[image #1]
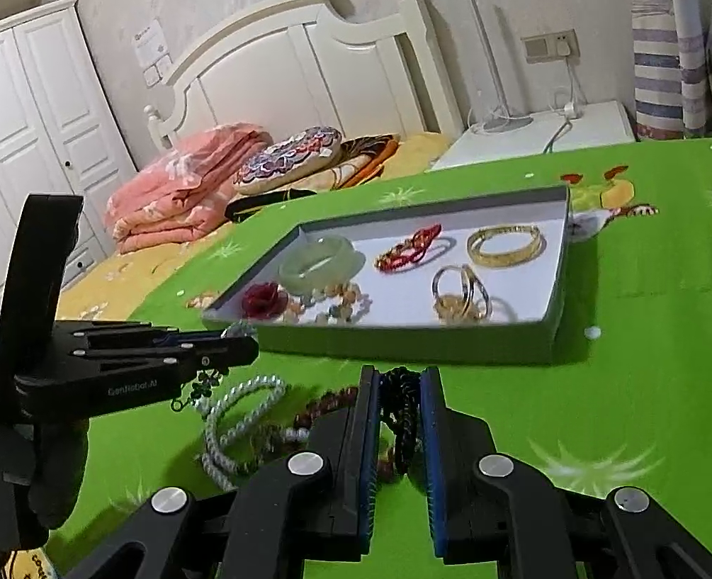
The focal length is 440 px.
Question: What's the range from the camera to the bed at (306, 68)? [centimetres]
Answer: 146.9

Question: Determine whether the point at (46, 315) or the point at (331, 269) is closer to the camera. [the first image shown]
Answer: point at (46, 315)

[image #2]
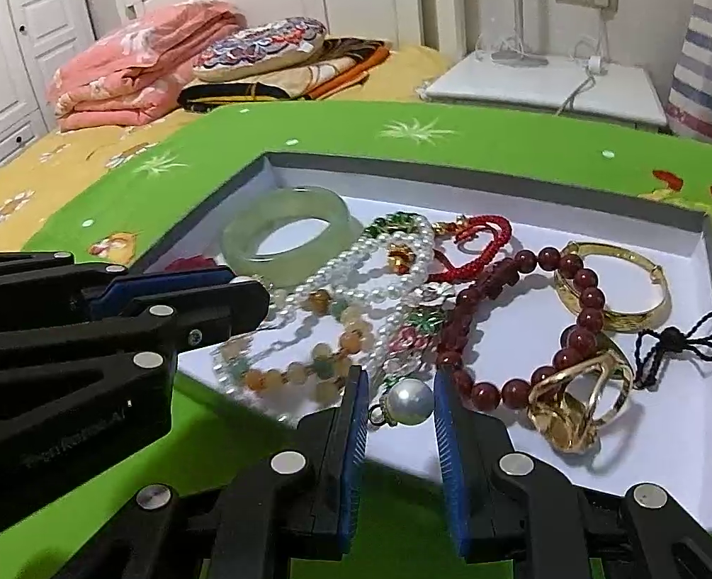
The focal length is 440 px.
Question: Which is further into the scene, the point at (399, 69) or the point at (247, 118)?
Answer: point at (399, 69)

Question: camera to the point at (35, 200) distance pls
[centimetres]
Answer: 91.5

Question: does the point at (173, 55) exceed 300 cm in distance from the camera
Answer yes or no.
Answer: No.

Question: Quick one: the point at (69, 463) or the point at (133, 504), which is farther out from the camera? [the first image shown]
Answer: point at (133, 504)

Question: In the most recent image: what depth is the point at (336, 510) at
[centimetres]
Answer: 7.1

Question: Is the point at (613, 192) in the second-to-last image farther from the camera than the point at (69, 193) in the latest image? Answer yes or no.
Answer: No.

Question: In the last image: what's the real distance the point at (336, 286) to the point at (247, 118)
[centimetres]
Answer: 32.7

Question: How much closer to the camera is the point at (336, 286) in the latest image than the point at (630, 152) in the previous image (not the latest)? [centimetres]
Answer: 17.6

